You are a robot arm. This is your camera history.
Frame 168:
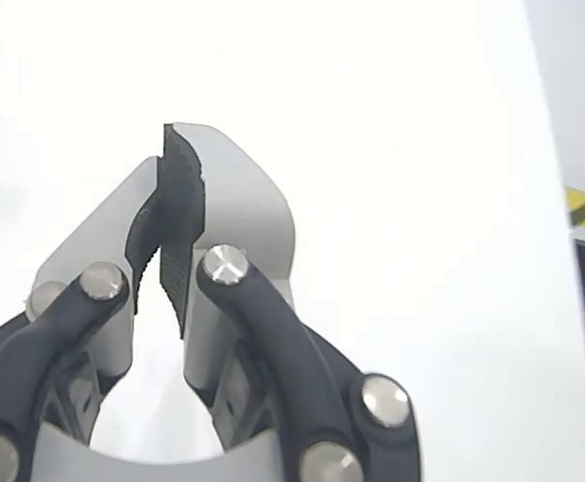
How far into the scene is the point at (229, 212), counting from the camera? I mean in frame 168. I'd say 9.1 centimetres.
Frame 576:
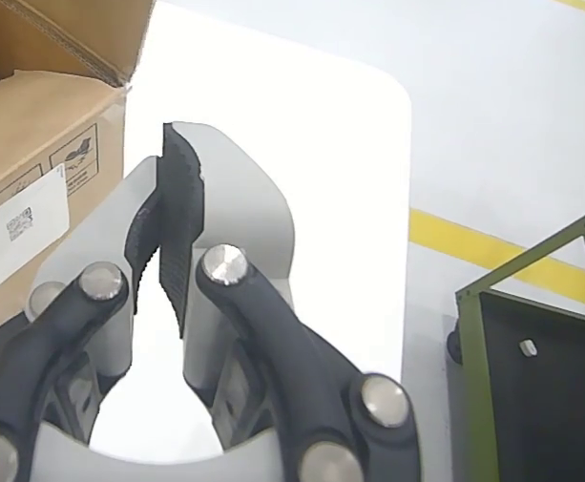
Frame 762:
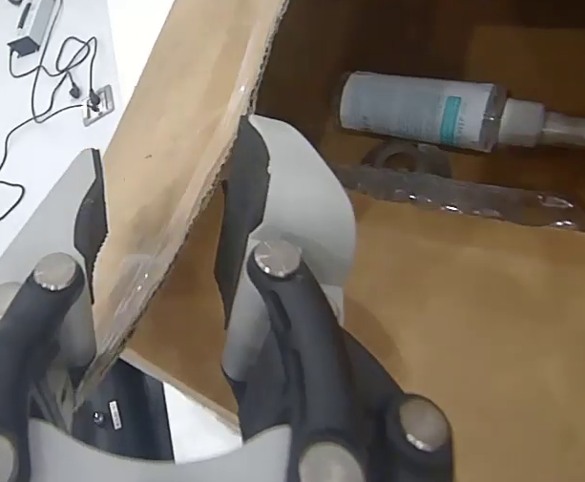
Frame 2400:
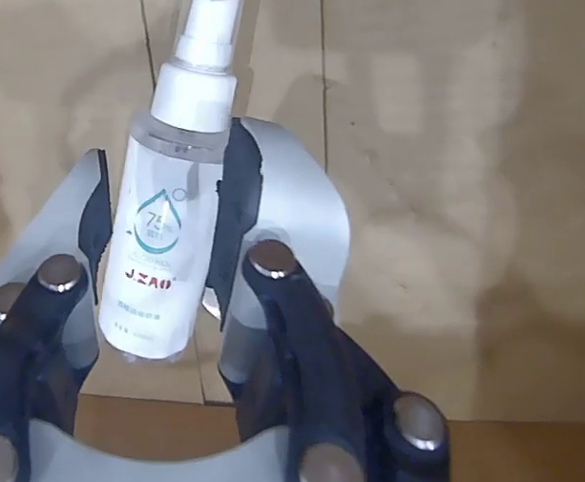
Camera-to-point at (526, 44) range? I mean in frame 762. Maybe 32.0 centimetres.
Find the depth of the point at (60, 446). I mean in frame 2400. The camera is 6.4 centimetres from the point at (60, 446).
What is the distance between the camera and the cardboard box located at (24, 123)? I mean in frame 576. Its depth is about 21.3 centimetres.
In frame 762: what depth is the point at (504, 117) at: I'd say 27.5 centimetres.
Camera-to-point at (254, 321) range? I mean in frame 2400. Its depth is about 9.3 centimetres.
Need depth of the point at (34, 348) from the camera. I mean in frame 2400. Close to 7.1 centimetres.
